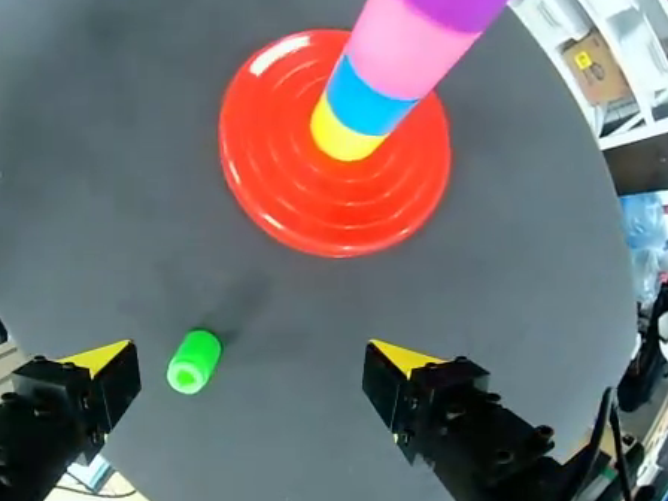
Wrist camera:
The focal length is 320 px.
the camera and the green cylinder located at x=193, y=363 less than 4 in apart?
Nope
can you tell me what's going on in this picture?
a gripper's two black and yellow fingers are over a dark round table with a small green cylinder and a red round base holding a stack of colorful pieces.
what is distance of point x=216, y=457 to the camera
Approximately 8 in
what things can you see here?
a red round base, a stack of yellow, blue, pink and purple pieces, a green cylinder, two gripper fingers, a dark table, and some shelves with a cardboard box.
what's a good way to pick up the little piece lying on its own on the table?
grip it gently around its sides
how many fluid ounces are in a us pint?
there are 16 fluid ounces in a us pint.
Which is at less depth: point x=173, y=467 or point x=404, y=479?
Point x=173, y=467
